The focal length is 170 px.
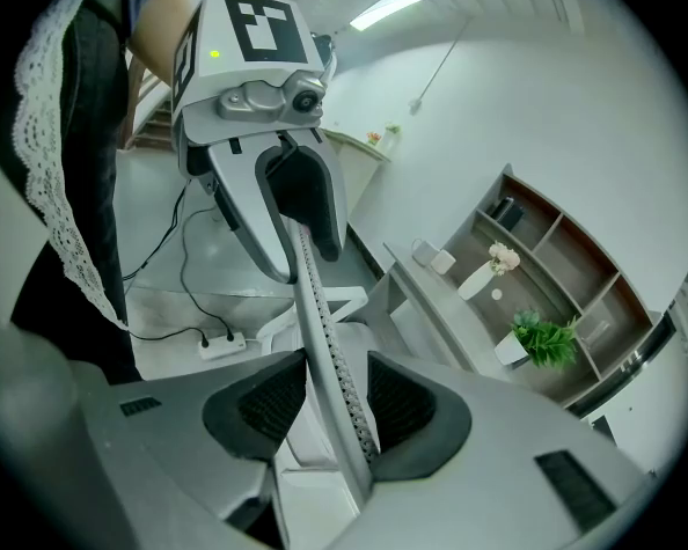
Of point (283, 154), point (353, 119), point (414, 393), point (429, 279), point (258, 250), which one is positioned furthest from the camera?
point (353, 119)

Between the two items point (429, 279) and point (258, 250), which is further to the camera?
point (429, 279)

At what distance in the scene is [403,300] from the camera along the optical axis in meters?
1.028

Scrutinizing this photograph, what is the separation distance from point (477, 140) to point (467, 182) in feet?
0.924

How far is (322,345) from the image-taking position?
0.095 metres

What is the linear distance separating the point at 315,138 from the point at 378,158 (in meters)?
1.132

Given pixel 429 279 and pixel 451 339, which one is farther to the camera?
pixel 429 279

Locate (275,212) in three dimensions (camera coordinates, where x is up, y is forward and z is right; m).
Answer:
(0.038, 0.099, -0.042)

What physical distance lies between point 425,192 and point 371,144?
78.2 cm

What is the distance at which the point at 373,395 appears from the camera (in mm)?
87

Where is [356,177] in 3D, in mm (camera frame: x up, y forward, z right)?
(663, 1092, 86)

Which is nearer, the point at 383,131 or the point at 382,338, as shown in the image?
the point at 382,338

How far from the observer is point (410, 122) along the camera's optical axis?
108.2cm

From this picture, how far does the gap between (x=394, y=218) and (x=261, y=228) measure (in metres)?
1.262

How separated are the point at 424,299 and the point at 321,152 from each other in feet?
1.822

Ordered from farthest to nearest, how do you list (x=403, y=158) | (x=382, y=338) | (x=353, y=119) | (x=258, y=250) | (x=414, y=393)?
(x=353, y=119) > (x=403, y=158) > (x=382, y=338) > (x=258, y=250) > (x=414, y=393)

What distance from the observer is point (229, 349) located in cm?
71.1

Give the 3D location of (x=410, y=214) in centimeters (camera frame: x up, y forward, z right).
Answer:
(40.6, 110.6, 45.3)

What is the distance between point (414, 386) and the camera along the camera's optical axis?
0.199 feet

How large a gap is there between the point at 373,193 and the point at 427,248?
0.937 metres

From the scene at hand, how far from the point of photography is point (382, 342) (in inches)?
35.25

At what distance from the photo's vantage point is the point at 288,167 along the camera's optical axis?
13.3cm

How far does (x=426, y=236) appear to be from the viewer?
3.304 feet
